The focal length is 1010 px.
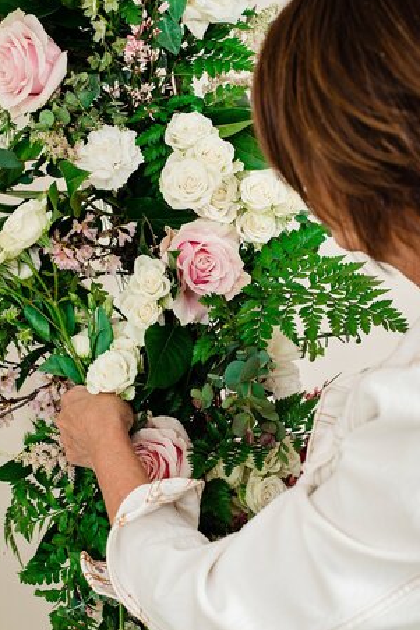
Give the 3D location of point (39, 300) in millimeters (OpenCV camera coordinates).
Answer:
(-191, -16, 1136)

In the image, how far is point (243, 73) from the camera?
1.20 meters

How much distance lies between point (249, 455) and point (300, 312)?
0.56ft

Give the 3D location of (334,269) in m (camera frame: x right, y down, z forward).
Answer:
(0.14, -0.05, 1.10)

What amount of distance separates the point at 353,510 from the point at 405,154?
0.86 feet

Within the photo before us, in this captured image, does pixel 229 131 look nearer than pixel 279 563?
No

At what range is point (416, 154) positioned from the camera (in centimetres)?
74

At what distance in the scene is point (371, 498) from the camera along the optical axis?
2.30 feet

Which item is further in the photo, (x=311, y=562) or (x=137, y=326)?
(x=137, y=326)

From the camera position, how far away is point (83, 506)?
1.18 meters

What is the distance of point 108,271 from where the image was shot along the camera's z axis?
117 cm

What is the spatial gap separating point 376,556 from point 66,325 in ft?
1.74

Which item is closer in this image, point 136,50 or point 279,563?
point 279,563

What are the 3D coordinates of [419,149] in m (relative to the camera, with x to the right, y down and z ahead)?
(0.15, -0.12, 0.73)

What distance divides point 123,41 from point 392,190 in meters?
0.44

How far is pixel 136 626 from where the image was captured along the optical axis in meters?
1.14

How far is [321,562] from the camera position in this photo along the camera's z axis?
2.38ft

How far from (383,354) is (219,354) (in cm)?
138

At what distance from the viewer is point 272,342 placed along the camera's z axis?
3.90 feet

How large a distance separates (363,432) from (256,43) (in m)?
0.60

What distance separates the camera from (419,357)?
74cm
